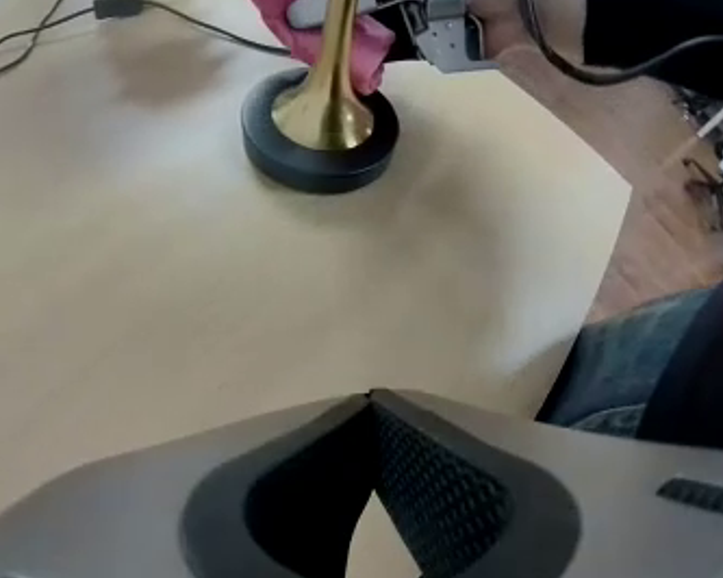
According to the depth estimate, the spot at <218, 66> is twenty-six centimetres from the camera.
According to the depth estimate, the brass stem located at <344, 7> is fifteen centimetres from the camera.
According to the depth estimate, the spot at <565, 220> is twenty-nine centimetres from the camera.
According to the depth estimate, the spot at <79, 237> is eighteen centimetres from the camera.
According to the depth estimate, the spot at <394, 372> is twenty-one centimetres from the camera.
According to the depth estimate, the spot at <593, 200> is thirty-one centimetres from the camera.
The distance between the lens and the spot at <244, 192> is twenty-two centimetres.
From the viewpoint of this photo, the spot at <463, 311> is twenty-three centimetres away.
